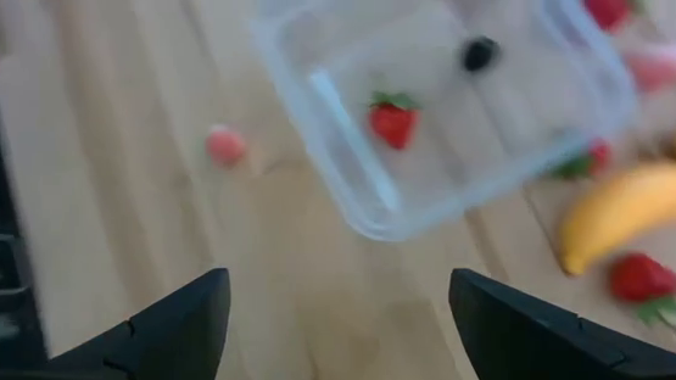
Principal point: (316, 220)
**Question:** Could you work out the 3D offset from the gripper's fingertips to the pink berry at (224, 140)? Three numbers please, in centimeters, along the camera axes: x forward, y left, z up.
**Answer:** 17.2, 7.3, 7.5

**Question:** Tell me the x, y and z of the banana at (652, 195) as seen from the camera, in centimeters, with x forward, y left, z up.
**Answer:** 23.4, -20.2, 1.5

